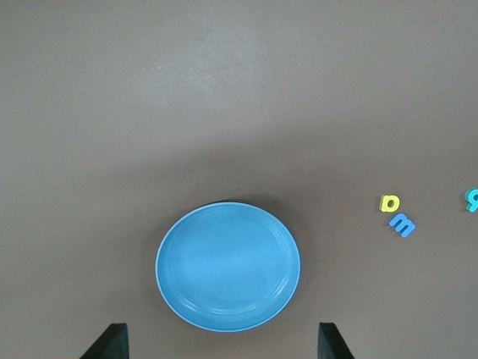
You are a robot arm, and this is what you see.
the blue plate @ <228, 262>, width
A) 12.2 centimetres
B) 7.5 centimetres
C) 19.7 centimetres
C
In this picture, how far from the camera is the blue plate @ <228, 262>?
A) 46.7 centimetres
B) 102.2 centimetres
A
